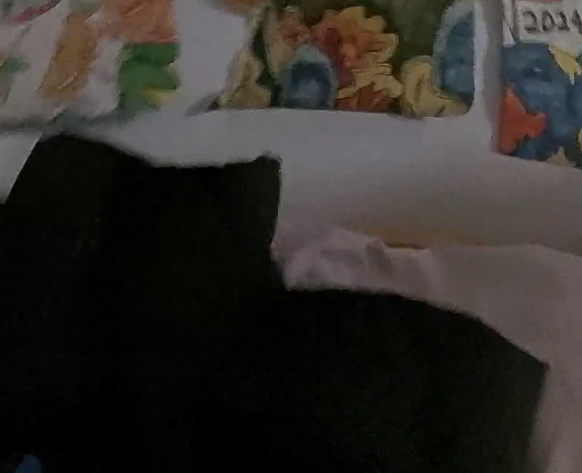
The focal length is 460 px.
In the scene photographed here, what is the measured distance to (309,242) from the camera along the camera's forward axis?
34.3 centimetres

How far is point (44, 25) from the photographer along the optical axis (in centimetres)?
37.5

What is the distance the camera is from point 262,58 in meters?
0.37

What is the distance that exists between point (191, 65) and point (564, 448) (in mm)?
385

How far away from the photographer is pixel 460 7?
0.33 m

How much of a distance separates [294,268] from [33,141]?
324 millimetres

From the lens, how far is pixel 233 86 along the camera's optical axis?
0.39 metres

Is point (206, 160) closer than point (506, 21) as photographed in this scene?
No

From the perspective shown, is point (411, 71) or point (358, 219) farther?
point (358, 219)

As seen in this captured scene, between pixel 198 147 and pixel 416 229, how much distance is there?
21.1 cm

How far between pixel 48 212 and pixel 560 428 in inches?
12.76

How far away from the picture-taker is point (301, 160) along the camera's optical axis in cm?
40.5

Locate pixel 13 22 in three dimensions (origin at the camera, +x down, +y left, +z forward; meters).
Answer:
(-0.239, 0.267, 0.376)

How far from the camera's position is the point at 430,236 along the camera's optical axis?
407 millimetres

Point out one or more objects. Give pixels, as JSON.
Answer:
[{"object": "garment", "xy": [170, 371]}]

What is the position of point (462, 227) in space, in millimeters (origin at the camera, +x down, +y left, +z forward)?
(-13, -156, 398)

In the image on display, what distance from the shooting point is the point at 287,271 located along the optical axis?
0.31m
